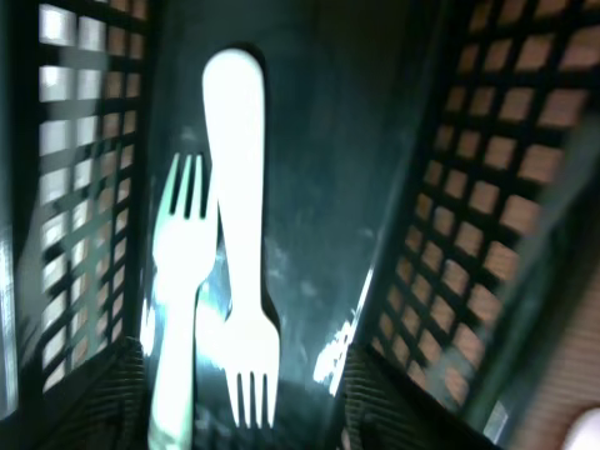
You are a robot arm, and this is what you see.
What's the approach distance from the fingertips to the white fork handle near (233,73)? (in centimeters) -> The white fork handle near (233,73) is 8.2 centimeters ahead.
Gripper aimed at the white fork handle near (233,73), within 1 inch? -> no
